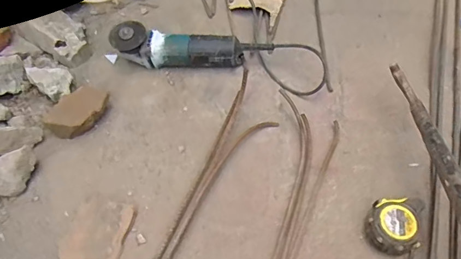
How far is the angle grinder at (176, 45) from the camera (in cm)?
80.6
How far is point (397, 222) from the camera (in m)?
0.555
